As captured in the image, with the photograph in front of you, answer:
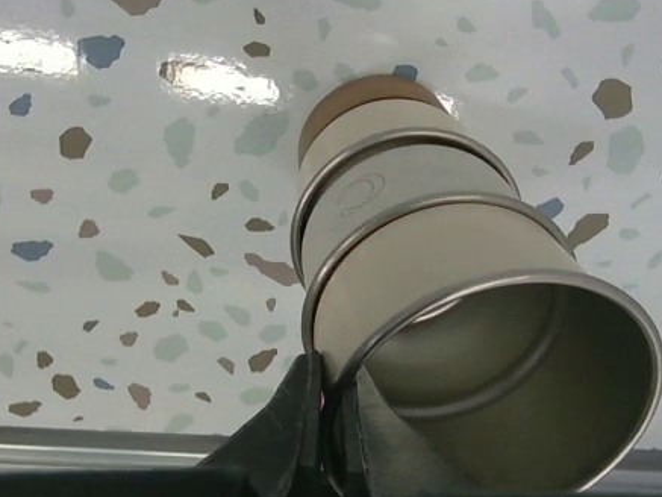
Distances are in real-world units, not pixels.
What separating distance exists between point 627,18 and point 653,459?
0.979ft

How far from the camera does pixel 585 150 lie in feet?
0.92

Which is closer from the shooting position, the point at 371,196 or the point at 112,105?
the point at 371,196

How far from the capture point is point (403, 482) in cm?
7.1

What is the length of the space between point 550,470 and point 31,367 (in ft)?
0.92

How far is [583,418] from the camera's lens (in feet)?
0.50

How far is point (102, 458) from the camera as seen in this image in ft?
1.16

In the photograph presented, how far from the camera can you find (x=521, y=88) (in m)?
0.26

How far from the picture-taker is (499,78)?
0.26m

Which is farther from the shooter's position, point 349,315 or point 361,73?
point 361,73

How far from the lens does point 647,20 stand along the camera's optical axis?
0.25 metres

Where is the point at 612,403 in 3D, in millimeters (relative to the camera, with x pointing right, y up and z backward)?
(71, -39, -146)

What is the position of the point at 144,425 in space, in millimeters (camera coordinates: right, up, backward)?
(-111, -105, -349)

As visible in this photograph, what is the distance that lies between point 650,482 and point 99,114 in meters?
0.26

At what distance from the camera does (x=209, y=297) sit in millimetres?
306

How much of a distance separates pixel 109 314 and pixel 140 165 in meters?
0.09

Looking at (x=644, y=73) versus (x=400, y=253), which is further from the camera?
(x=644, y=73)

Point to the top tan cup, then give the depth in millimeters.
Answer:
(493, 332), 176 millimeters
